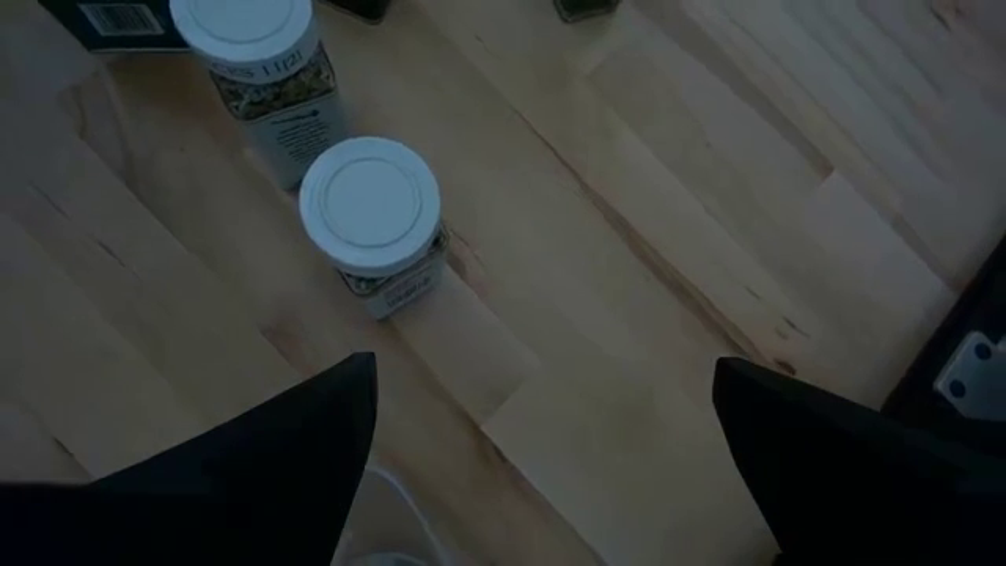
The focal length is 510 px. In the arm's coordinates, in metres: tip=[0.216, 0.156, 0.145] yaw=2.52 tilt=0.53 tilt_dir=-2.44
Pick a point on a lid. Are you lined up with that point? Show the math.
Lid: at (368, 189)
Where the gripper would land: (481, 368)
Error right in the image ≈ -0.048 m
Error up in the image ≈ 0.057 m
Image right, in the arm's axes = (cos(yaw), sin(yaw)) = (cos(2.52), sin(2.52)) = (-0.813, 0.582)
Image up, in the arm's axes = (-sin(yaw), cos(yaw)) = (-0.582, -0.813)
Move = error right * image right + error up * image up = -0.048 * (-0.813, 0.582) + 0.057 * (-0.582, -0.813) = (0.006, -0.074) m
New position = tip + move = (0.216, 0.156) + (0.006, -0.074) = (0.222, 0.082) m
Distance to move = sqrt(0.006^2 + (-0.074)^2) = 0.074 m
Lined up (within 0.02 m)? 0.074 >= 0.02, so no
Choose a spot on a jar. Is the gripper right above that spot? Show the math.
Jar: at (253, 38)
Where the gripper would land: (481, 368)
Error right in the image ≈ -0.088 m
Error up in the image ≈ 0.107 m
Image right, in the arm's axes = (cos(yaw), sin(yaw)) = (cos(2.52), sin(2.52)) = (-0.813, 0.582)
Image up, in the arm's axes = (-sin(yaw), cos(yaw)) = (-0.582, -0.813)
Move = error right * image right + error up * image up = -0.088 * (-0.813, 0.582) + 0.107 * (-0.582, -0.813) = (0.009, -0.138) m
New position = tip + move = (0.216, 0.156) + (0.009, -0.138) = (0.225, 0.018) m
Distance to move = sqrt(0.009^2 + (-0.138)^2) = 0.138 m
Lined up (within 0.02 m)? 0.138 >= 0.02, so no
